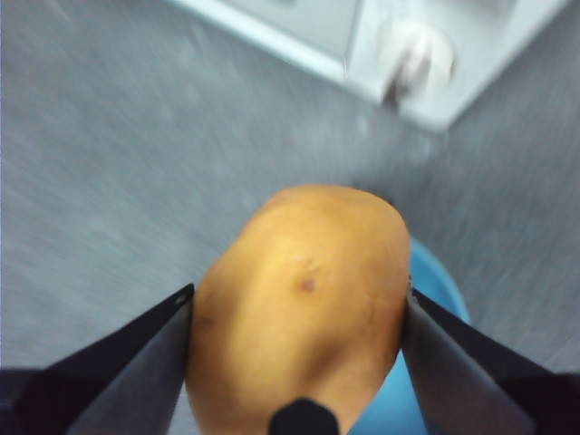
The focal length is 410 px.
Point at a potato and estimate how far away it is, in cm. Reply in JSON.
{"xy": [299, 307], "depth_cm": 9.0}
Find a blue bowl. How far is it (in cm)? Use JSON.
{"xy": [393, 412], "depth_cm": 20.7}
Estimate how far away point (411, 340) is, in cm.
11.4
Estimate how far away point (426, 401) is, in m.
0.11
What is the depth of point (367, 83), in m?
0.23
